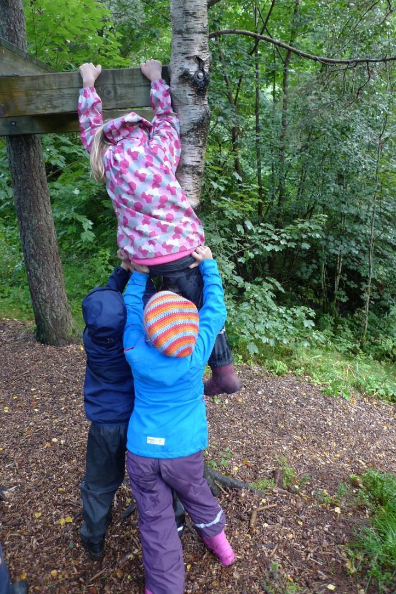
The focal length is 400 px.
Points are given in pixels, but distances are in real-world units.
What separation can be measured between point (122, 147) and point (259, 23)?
8.35 metres

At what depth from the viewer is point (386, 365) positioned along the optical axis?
7172mm

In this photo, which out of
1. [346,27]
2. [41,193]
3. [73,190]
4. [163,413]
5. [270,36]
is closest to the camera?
[163,413]

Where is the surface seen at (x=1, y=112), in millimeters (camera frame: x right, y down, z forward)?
(-1211, -1140, 2441)

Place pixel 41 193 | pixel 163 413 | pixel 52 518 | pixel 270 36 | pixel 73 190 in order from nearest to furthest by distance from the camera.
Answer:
1. pixel 163 413
2. pixel 52 518
3. pixel 41 193
4. pixel 73 190
5. pixel 270 36

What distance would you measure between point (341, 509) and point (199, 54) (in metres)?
3.01

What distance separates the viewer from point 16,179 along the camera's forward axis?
13.1 ft

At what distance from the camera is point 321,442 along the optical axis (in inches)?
140

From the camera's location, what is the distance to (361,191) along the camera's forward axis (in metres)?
7.94

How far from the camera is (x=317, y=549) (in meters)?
2.38

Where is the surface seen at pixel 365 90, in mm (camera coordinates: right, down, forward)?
(2888, -3560, 6832)

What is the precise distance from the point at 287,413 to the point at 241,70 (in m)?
6.02

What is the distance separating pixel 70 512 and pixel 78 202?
155 inches

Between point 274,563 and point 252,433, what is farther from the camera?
point 252,433

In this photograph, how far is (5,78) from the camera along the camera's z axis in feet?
7.88

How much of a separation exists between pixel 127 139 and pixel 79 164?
13.0 feet

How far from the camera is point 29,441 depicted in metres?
3.12

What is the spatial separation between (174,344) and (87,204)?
15.5 feet

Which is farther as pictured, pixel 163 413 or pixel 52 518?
pixel 52 518

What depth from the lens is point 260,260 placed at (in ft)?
30.2

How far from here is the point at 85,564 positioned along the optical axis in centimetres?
225

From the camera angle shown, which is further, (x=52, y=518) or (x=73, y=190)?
(x=73, y=190)

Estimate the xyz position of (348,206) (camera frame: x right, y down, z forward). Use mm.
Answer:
(3047, -1835, 8023)
